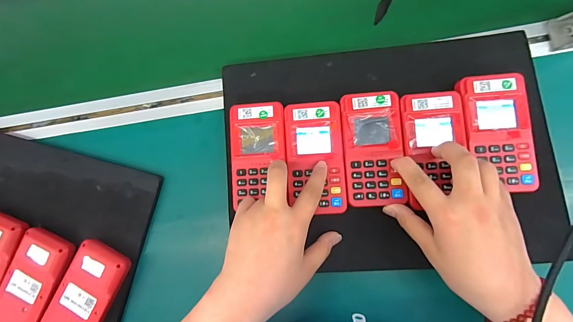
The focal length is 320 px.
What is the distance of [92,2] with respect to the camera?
0.46m

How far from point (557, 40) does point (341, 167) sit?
0.28m

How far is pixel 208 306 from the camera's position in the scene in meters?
0.26

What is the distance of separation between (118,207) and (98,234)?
1.59 inches

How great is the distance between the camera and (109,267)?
1.122 ft

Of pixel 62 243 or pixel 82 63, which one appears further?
pixel 82 63

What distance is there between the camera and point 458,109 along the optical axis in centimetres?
33.6

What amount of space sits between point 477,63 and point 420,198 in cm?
18.3

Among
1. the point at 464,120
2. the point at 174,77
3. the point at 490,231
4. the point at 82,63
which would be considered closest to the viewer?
the point at 490,231

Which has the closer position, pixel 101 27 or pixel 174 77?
pixel 101 27

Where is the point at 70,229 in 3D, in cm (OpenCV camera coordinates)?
(-26.1, 8.3, 36.7)

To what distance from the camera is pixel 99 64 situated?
47.4 cm

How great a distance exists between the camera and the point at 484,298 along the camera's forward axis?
261 mm

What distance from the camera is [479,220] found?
0.880 feet

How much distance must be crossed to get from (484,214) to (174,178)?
32.2 cm

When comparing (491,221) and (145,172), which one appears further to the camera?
(145,172)

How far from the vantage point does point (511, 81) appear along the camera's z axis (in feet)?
1.10

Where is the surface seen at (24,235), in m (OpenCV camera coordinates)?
(-0.310, 0.089, 0.356)

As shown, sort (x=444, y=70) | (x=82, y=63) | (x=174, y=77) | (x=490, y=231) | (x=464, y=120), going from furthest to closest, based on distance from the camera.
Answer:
(x=174, y=77) > (x=82, y=63) > (x=444, y=70) > (x=464, y=120) > (x=490, y=231)

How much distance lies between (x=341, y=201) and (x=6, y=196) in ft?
1.35

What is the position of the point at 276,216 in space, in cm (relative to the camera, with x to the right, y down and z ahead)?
(-0.9, 4.9, 28.0)

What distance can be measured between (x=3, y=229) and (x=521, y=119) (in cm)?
58.3

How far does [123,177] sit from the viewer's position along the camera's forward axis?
0.38m
